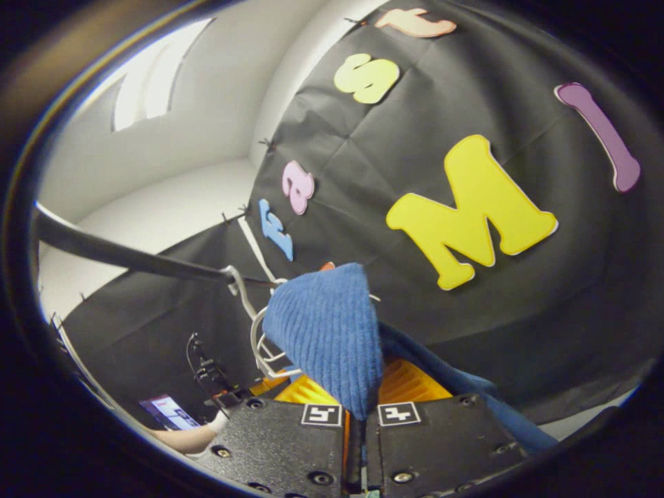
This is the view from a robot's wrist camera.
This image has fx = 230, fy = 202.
Q: Of the two, the spot at pixel <181, 315> and the spot at pixel <432, 124>, which one is farther back?
A: spot at pixel <181, 315>
Q: What's the camera depth reading for the spot at pixel <546, 193>? (in cm) Just the number.
A: 27.3
Q: I'm wondering how far the spot at pixel <181, 315> is from the spot at pixel <430, 127>. (in cm) Just the number.
A: 163.5
Q: nearer the camera? the spot at pixel <516, 253> or the spot at pixel <526, 172>
A: spot at pixel <526, 172>
Q: From where this photo was taken, how far away is the spot at pixel <197, 164>? (in cm) Just the number.
A: 209.8
Q: How far back from the lens is the spot at pixel <430, 127>? (in cm) Just the number.
A: 42.9
